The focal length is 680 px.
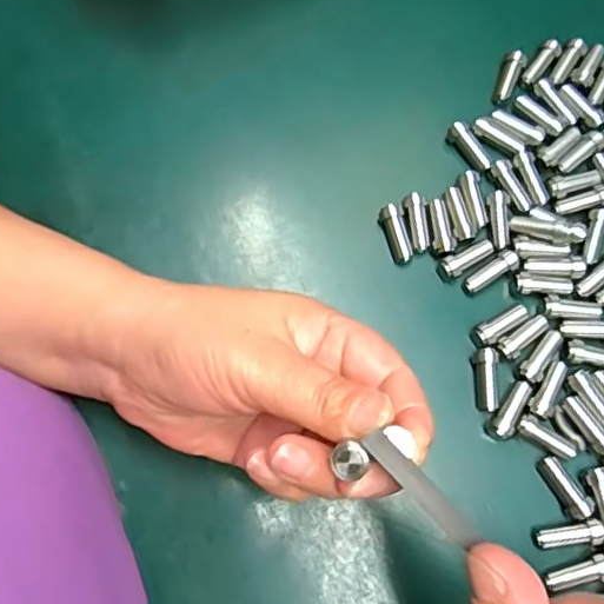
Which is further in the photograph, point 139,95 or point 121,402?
point 139,95

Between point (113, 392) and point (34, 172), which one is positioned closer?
point (113, 392)

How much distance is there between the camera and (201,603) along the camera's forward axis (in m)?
0.272

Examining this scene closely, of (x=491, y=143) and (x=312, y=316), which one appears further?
(x=491, y=143)

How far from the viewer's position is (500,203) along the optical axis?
0.312 metres

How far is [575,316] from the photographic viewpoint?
303mm

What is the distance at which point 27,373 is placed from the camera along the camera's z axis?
0.260 meters

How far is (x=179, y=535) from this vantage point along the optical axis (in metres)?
0.278

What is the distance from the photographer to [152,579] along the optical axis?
0.276 m

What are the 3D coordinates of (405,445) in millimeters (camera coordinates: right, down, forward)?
(31, 42, 200)

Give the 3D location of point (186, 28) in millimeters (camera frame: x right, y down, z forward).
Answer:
(-59, -140, 344)

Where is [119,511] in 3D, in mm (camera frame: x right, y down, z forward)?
(-75, 86, 282)

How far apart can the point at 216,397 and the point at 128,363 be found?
0.037 m

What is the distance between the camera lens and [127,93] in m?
0.334

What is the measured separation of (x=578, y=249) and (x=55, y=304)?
22.9 centimetres

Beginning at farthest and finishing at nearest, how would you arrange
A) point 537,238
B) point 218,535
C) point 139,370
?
point 537,238, point 218,535, point 139,370

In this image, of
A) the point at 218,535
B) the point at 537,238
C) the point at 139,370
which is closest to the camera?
the point at 139,370

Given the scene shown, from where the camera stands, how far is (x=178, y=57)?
340mm

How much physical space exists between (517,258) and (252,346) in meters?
0.146

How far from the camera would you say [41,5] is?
0.351 metres

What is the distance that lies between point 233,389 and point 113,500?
97mm

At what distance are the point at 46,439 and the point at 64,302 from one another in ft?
0.173

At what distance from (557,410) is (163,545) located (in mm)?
176
